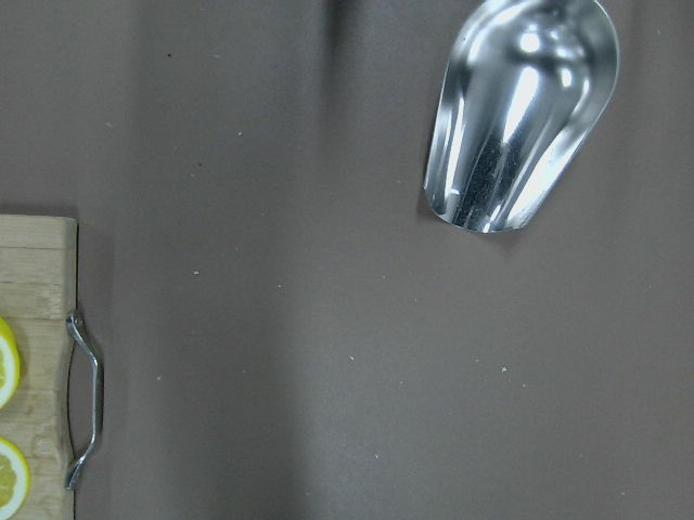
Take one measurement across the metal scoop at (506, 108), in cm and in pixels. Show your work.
True span ≈ 9.2 cm
Opposite edges: (442, 94), (591, 128)
Span in the image = √((591 − 442)² + (128 − 94)²) = 153 px
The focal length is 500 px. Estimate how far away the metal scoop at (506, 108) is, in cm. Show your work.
Depth = focal length × true span ÷ span in the image = 500 × 9.2 ÷ 153 = 30.1 cm
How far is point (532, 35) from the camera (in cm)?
29.8
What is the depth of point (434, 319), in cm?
33.8
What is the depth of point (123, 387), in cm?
33.7
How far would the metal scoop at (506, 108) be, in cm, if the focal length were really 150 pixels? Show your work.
Depth = focal length × true span ÷ span in the image = 150 × 9.2 ÷ 153 = 9.0 cm
